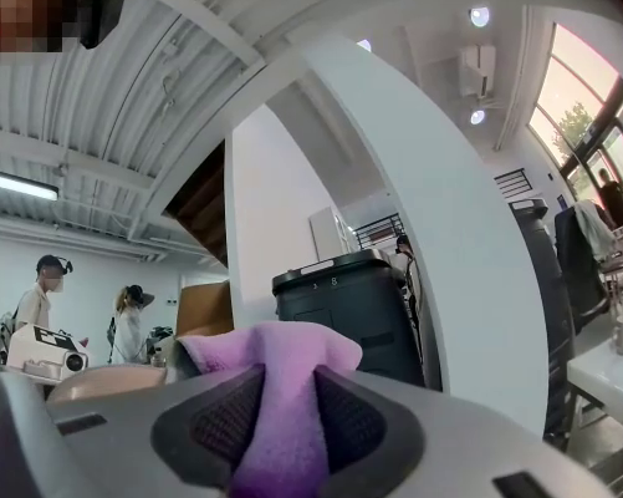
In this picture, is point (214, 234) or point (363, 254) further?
point (214, 234)

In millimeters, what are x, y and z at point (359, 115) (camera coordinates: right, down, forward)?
(143, -379, 485)

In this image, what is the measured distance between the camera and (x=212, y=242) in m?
2.387

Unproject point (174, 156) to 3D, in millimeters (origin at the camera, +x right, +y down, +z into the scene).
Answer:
(-1176, -866, 1350)

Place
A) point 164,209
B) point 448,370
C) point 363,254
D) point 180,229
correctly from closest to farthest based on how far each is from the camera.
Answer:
point 448,370 → point 363,254 → point 164,209 → point 180,229

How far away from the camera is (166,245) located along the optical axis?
7.982 ft

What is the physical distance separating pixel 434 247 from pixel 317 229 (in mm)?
1591

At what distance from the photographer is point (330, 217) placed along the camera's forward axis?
187.0 cm

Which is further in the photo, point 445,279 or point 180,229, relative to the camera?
point 180,229

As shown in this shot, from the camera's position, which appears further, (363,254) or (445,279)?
(363,254)

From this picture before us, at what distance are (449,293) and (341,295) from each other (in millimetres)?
410

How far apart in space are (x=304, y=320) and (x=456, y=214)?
591 mm

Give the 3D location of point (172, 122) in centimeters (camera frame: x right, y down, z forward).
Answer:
(-116.7, -116.0, 125.1)

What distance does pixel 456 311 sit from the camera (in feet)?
0.940

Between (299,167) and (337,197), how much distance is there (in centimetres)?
354.0

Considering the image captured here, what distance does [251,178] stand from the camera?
1309 millimetres

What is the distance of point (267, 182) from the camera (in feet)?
4.938

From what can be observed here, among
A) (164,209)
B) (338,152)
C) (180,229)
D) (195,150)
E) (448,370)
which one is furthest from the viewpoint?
(338,152)

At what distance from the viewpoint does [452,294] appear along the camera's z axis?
0.299 m

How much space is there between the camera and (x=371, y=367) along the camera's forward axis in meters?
0.562

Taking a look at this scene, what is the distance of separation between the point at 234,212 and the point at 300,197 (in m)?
1.093

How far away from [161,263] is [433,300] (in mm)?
3864

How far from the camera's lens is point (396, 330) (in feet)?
1.957
